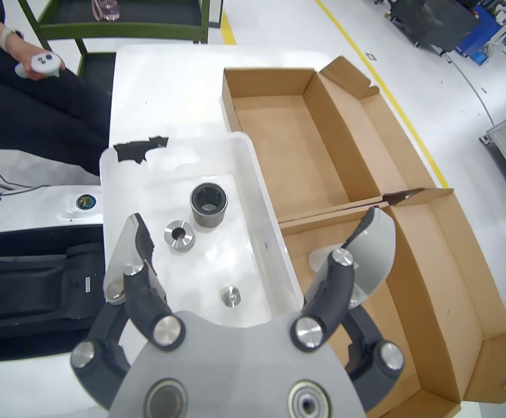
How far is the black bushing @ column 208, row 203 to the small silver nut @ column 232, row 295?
13.7 centimetres
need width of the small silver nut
2.5 centimetres
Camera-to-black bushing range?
29.9 centimetres
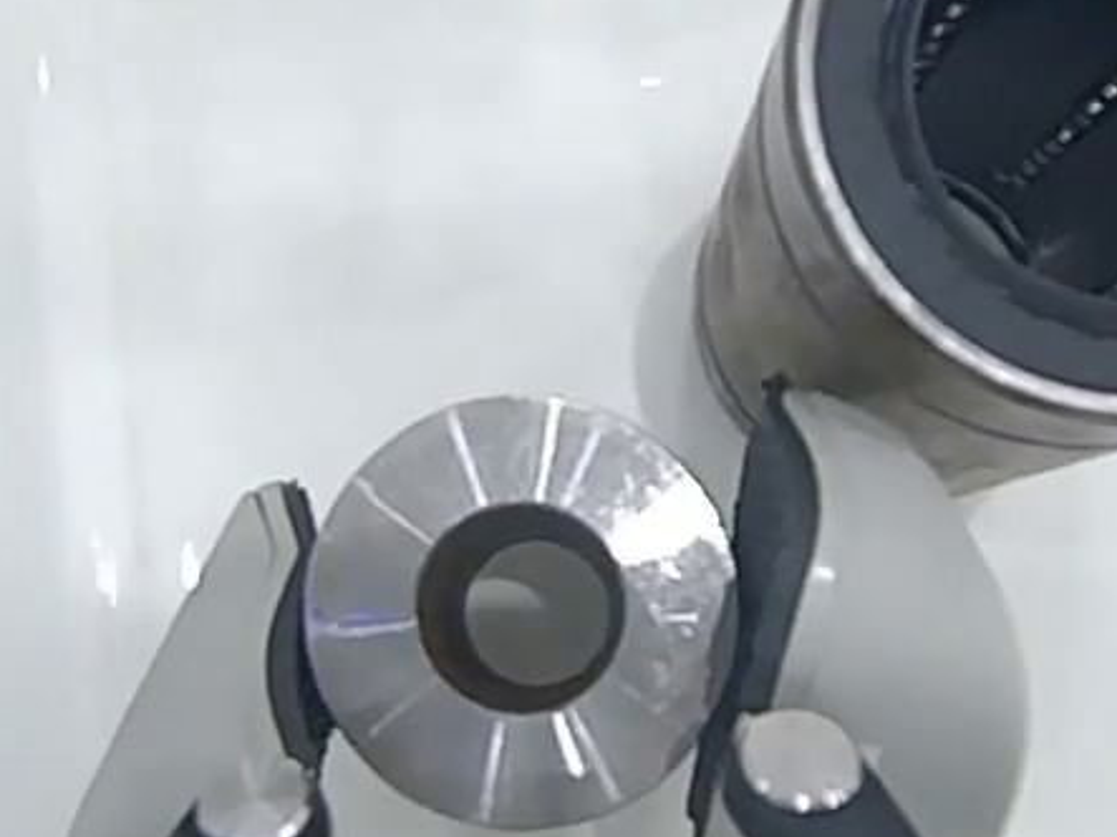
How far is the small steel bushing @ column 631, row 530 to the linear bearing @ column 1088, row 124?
6.4 centimetres
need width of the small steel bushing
3.7 centimetres
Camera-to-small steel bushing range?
10.6 centimetres
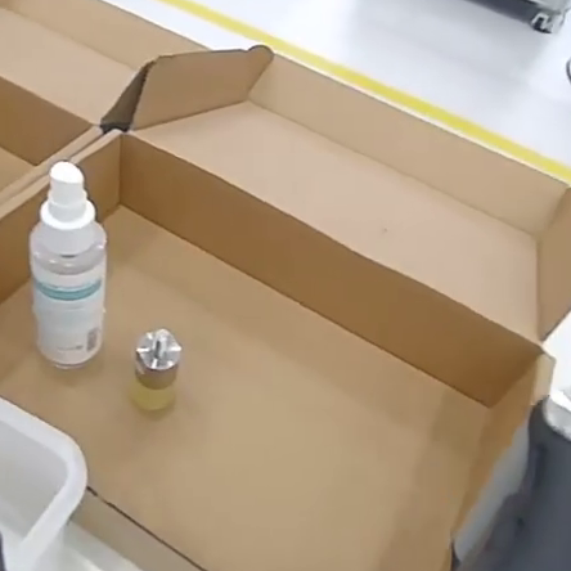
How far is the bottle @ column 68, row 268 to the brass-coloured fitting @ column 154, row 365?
7.1 centimetres
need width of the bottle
3.8 centimetres
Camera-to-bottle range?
31.8 centimetres
